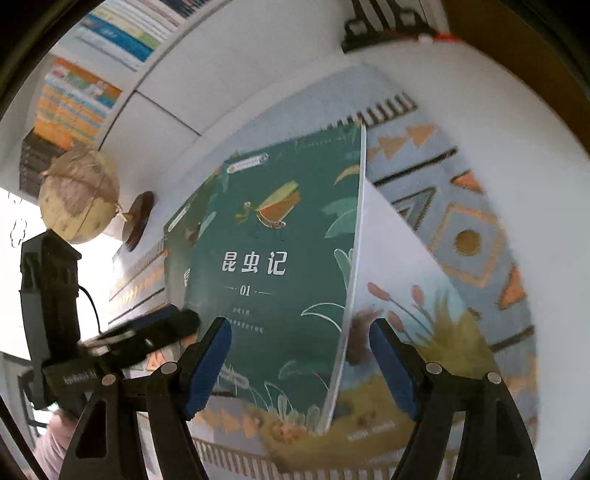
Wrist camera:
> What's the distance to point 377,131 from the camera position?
From where the picture was taken, point 377,131 is about 7 inches away.
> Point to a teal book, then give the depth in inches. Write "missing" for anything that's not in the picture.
280,266, 6 inches
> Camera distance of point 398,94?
Point 398,94 lies at roughly 7 inches from the camera.
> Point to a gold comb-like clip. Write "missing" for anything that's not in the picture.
missing
